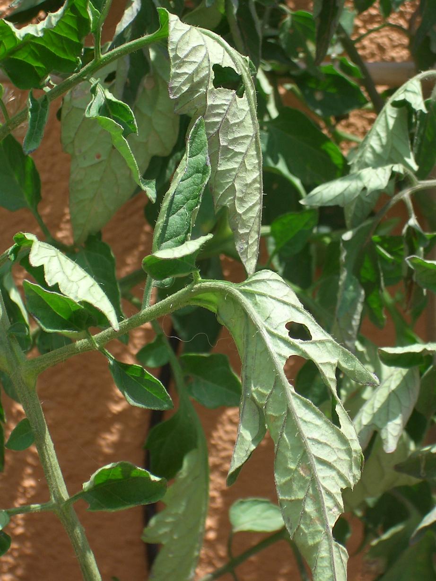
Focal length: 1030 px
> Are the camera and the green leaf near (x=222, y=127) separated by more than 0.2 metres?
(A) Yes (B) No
A
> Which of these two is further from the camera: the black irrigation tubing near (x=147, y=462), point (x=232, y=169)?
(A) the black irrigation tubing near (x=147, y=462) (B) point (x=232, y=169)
A
